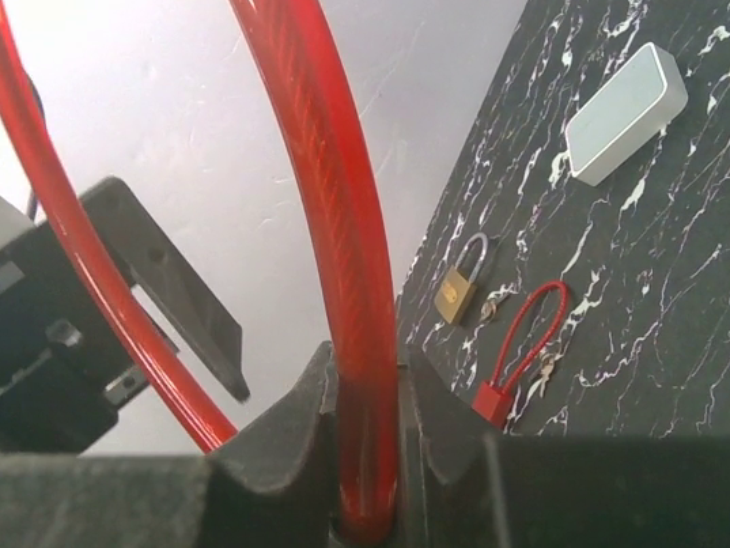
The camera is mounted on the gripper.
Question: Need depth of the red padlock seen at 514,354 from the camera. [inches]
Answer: 20.7 inches

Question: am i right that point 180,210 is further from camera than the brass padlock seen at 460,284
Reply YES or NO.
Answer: YES

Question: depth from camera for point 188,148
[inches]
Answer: 31.2 inches

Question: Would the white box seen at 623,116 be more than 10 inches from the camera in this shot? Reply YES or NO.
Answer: YES

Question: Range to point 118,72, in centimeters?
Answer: 75.0 centimeters

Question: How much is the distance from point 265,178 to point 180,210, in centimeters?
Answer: 12.4 centimeters

